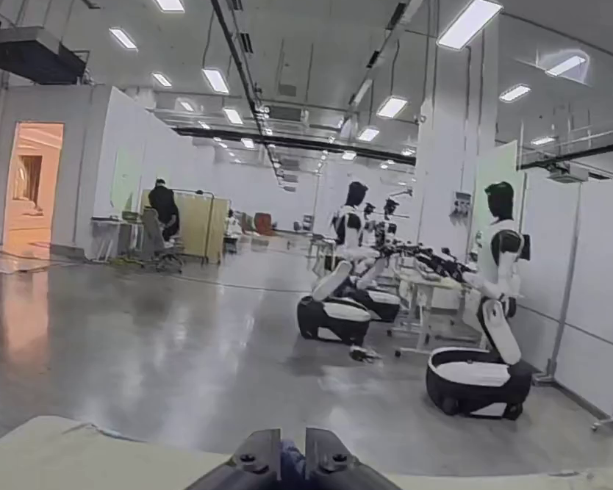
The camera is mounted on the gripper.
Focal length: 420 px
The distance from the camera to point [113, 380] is 2395 mm.
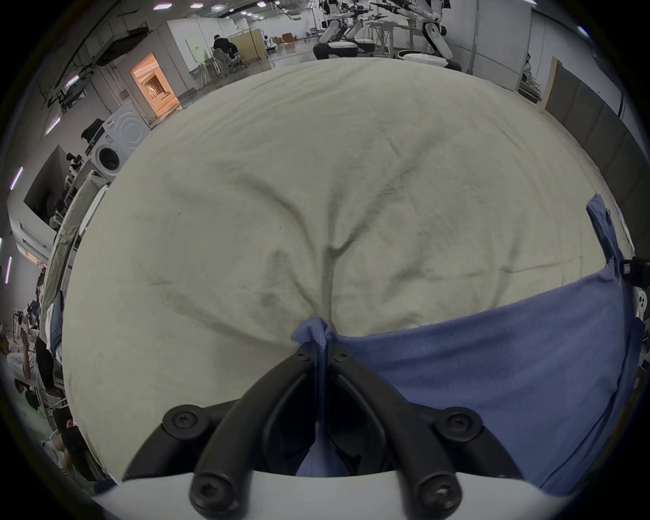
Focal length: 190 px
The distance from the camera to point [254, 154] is 165 mm.
